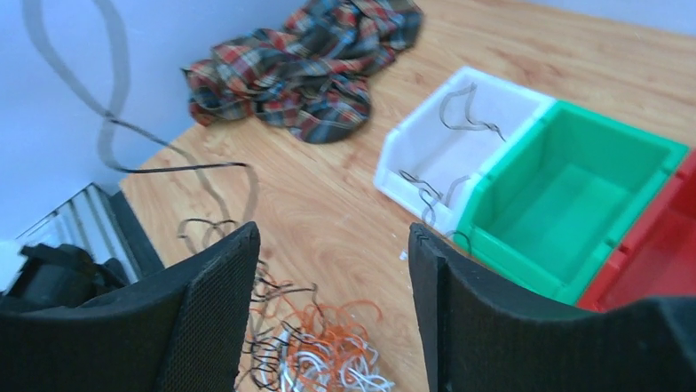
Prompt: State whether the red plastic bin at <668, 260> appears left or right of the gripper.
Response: It's right for the red plastic bin at <668, 260>.

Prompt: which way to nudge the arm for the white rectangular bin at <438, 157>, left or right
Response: The white rectangular bin at <438, 157>? right.

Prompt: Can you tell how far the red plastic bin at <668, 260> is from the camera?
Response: It's 349 millimetres away.

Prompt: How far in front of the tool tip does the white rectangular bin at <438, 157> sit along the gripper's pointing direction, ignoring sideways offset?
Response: Still 264 millimetres.

